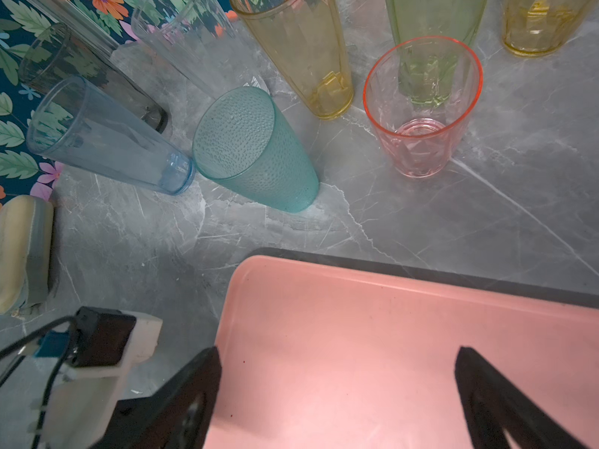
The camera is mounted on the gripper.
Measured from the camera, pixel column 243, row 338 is 0.286 m away.
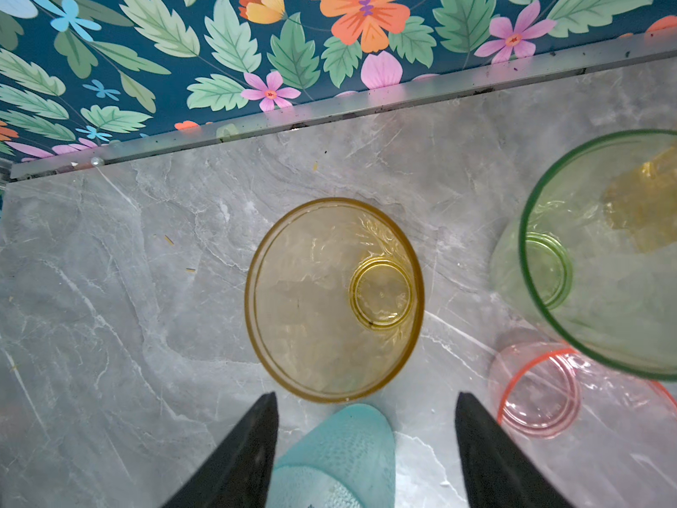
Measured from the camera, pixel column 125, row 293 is 0.357 m away.
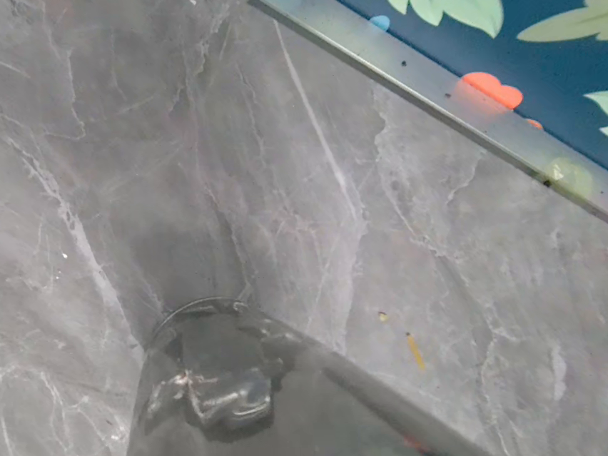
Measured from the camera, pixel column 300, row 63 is 0.252 m away.
